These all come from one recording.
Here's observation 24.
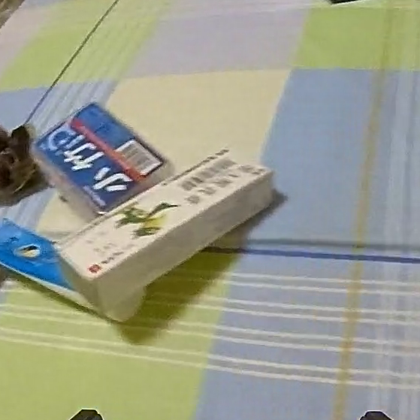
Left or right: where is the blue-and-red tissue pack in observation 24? Left
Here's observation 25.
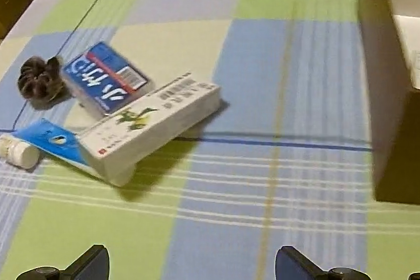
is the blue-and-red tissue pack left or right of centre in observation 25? Left
